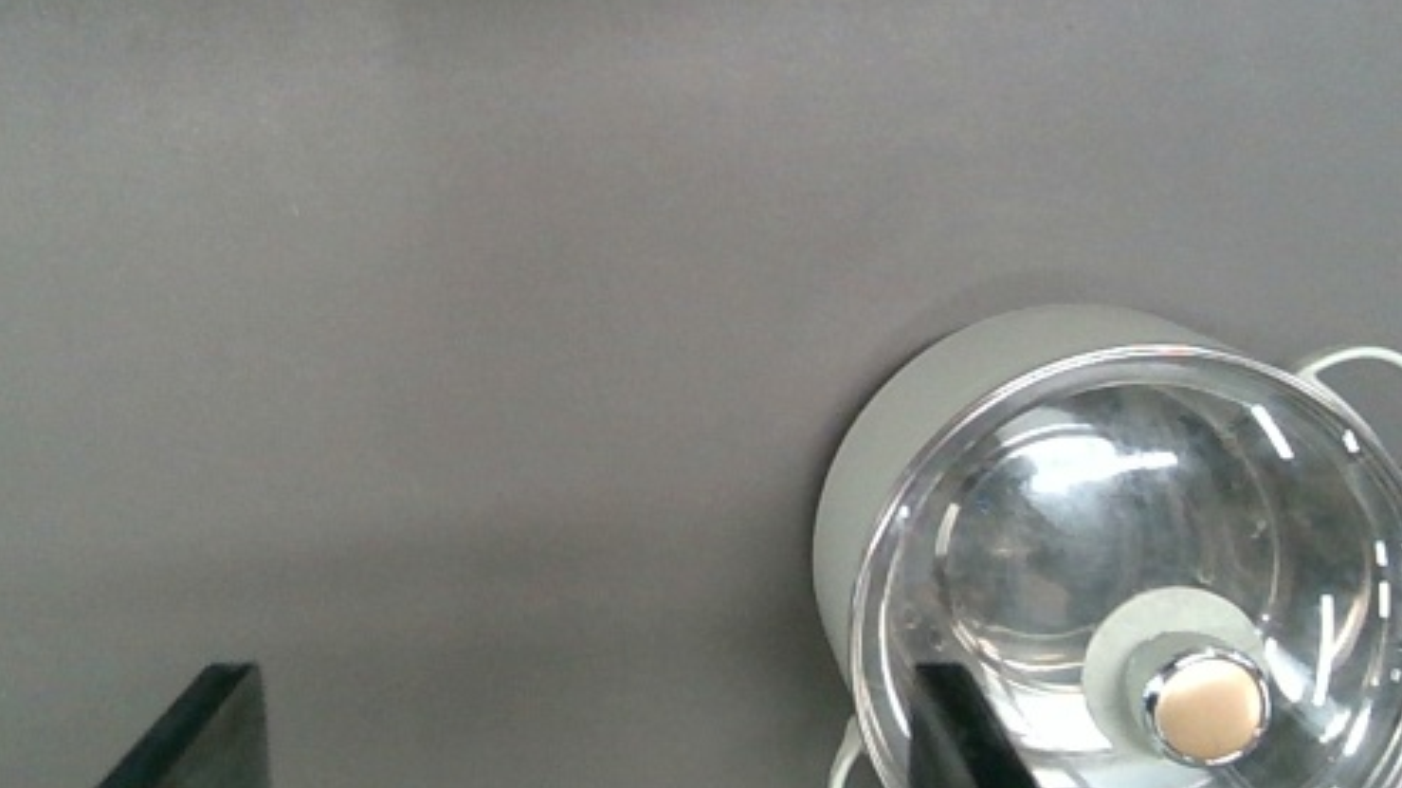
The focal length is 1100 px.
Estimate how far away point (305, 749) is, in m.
0.599
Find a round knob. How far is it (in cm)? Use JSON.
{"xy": [1210, 695], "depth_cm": 38.5}
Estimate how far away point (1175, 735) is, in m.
0.386
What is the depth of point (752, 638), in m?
0.584
